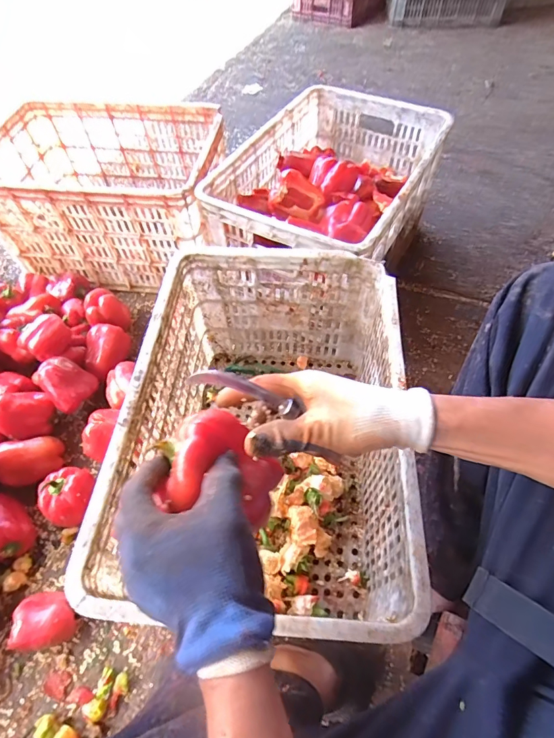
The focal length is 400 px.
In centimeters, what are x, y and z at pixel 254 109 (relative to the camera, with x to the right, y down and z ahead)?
(-6.8, -78.1, 120.9)

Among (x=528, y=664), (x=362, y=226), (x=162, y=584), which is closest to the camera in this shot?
(x=162, y=584)

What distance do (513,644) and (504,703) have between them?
40 mm

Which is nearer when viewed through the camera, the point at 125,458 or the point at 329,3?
the point at 125,458

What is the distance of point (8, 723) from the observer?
0.560 m

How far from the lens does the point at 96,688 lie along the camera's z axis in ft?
1.865

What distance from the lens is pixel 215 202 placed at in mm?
715

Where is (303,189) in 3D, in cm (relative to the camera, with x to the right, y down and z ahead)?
(5.1, -34.6, 77.4)

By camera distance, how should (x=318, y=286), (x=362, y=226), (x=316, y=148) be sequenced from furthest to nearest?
(x=316, y=148) > (x=362, y=226) > (x=318, y=286)

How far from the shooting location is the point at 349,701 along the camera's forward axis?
0.546 metres

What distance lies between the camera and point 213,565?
0.267 m

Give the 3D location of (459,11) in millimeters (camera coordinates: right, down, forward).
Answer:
(443, -868, 977)

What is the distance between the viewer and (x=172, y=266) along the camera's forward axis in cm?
63.0

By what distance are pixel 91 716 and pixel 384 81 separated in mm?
1599

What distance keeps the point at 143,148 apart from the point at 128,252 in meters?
0.289

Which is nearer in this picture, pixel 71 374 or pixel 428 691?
pixel 428 691

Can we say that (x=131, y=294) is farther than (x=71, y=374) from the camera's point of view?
Yes

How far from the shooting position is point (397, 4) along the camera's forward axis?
105.6 cm

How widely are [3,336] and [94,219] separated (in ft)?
0.958

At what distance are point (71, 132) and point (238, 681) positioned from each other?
114.5 centimetres

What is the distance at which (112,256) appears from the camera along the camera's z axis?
88.7cm

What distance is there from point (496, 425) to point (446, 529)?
0.803 feet

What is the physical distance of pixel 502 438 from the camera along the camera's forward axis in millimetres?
321
